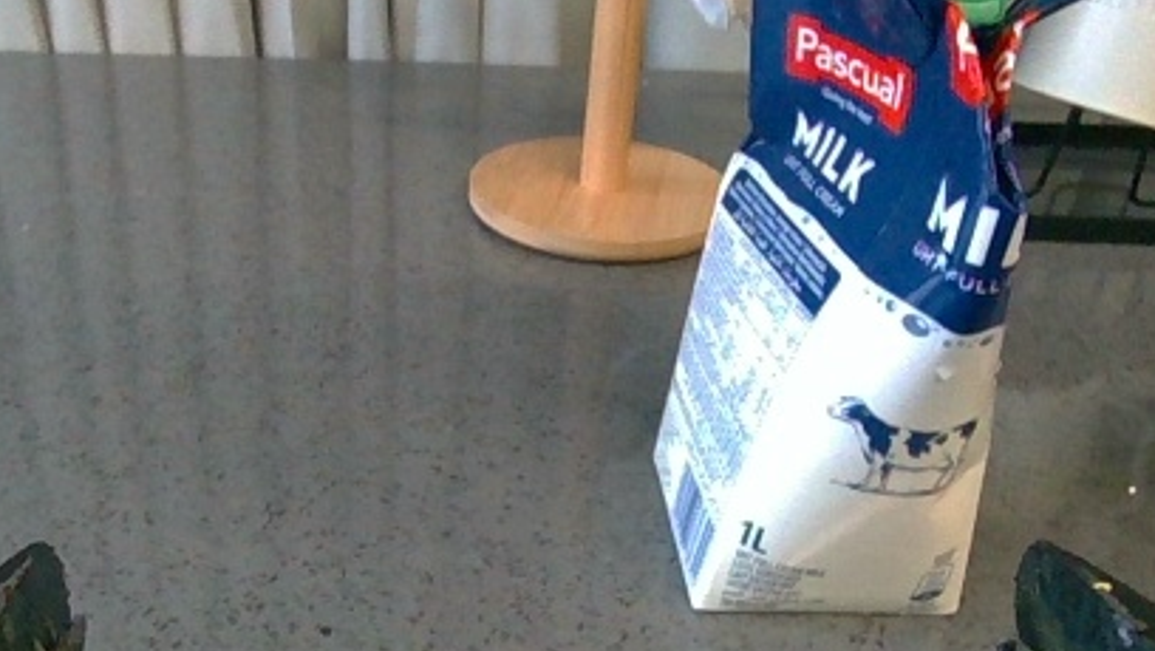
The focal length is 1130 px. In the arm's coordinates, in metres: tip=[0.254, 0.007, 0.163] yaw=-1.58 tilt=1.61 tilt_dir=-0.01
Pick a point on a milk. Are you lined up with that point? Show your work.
Milk: at (862, 253)
Where the gripper would land if it went straight down: below the picture
Error right in the picture: about 0.092 m
Error up in the picture: about 0.152 m
Picture right, in the arm's axes = (cos(yaw), sin(yaw)) = (cos(-1.58), sin(-1.58)) = (-0.009, -1.000)
Picture up, in the arm's axes = (-sin(yaw), cos(yaw)) = (1.000, -0.009)
Move = error right * picture right + error up * picture up = 0.092 * (-0.009, -1.000) + 0.152 * (1.000, -0.009) = (0.151, -0.093) m
Target = tip + move = (0.254, 0.007) + (0.151, -0.093) = (0.405, -0.086) m
Distance to move = sqrt(0.151^2 + (-0.093)^2) = 0.177 m
Lined up (within 0.02 m)? 0.177 >= 0.02, so no
